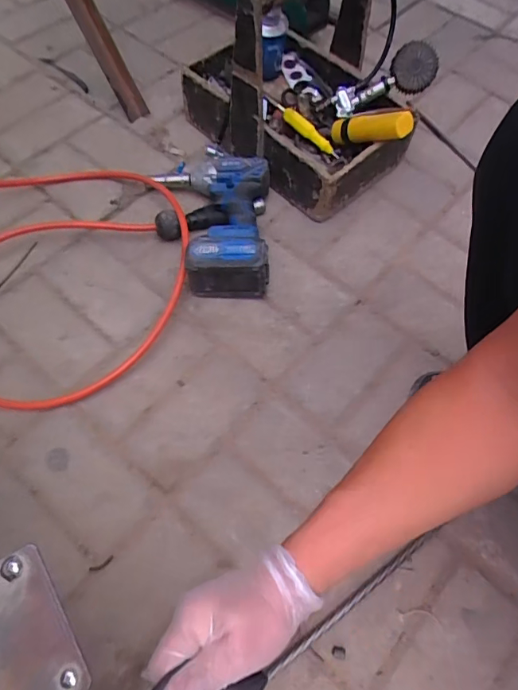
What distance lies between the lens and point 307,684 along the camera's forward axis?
48.2 cm

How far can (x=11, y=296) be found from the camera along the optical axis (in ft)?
2.208

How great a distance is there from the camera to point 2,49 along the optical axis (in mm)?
916

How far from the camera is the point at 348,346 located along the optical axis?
0.661 m

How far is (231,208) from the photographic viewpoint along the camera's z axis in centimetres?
69.9

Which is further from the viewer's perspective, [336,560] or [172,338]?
[172,338]

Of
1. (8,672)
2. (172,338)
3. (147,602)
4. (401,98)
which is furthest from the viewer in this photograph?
(401,98)

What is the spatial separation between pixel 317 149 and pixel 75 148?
41.2 cm

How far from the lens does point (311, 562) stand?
0.325 metres

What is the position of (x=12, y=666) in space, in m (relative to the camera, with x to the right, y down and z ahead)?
(-0.148, 0.193, 0.277)

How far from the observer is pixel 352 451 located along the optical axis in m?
0.590

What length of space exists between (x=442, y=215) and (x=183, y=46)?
58.1cm

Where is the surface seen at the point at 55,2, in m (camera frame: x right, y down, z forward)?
(-0.427, -0.719, 0.971)

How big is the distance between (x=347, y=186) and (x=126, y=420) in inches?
18.81

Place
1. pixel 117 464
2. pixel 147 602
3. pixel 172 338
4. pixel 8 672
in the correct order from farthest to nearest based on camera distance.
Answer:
pixel 172 338, pixel 117 464, pixel 147 602, pixel 8 672

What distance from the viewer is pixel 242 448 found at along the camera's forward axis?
0.592m

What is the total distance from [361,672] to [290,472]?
22.0 cm

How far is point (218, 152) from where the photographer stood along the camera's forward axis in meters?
0.766

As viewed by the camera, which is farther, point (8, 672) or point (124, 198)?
point (124, 198)

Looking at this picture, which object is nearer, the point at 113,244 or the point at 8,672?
the point at 8,672

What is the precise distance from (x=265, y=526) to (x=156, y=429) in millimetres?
181

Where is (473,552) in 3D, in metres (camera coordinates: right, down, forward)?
(0.254, 0.246, 0.547)

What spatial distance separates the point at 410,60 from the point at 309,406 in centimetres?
55.6
